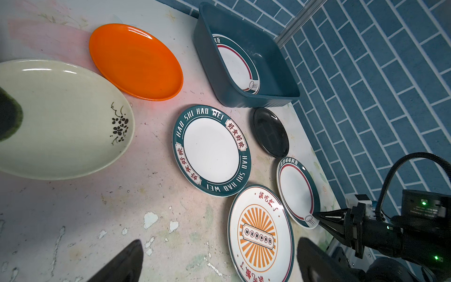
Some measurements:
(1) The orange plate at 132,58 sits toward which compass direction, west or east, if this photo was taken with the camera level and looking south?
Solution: East.
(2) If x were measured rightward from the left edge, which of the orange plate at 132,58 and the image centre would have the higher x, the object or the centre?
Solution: The centre.
